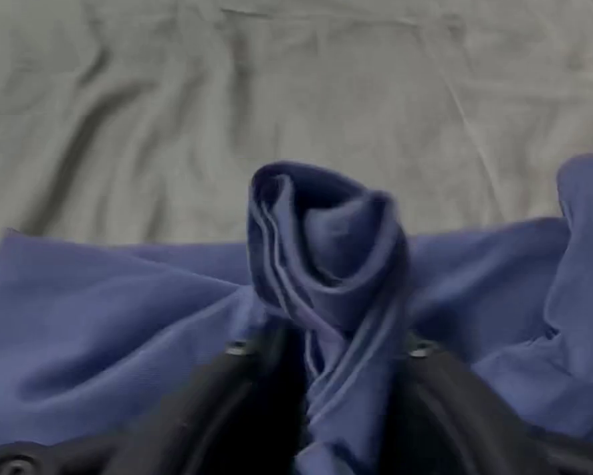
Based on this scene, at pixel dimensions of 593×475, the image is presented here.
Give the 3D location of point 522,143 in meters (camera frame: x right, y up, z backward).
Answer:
(0.147, 0.056, -0.213)

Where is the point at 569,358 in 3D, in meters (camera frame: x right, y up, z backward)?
(0.116, -0.059, -0.135)

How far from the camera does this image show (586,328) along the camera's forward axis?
0.456ft

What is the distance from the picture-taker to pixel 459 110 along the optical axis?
0.22 metres

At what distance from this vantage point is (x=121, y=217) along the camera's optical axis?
173 millimetres

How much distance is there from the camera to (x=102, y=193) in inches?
7.03

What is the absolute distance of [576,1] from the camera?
0.37m

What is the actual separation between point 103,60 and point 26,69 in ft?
0.23

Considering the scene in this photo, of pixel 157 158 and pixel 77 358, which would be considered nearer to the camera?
pixel 77 358

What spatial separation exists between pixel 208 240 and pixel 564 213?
0.19 metres

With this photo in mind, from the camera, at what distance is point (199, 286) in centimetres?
15.2

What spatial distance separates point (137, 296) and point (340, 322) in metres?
0.09

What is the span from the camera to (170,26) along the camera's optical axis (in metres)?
0.25

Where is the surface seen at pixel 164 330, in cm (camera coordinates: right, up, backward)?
(-5.2, -3.8, -14.4)

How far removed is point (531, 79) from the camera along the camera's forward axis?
251 mm

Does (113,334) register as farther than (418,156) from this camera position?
No

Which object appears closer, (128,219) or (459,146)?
(128,219)

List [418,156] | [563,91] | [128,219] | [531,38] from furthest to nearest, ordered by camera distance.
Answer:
[531,38] → [563,91] → [418,156] → [128,219]

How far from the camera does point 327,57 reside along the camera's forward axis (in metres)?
0.24

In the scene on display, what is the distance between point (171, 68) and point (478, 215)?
0.691 feet

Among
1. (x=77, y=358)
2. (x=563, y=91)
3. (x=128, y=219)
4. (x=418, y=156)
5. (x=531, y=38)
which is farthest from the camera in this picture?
(x=531, y=38)

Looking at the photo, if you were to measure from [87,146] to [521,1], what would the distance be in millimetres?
471

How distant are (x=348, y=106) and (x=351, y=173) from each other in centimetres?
5.4
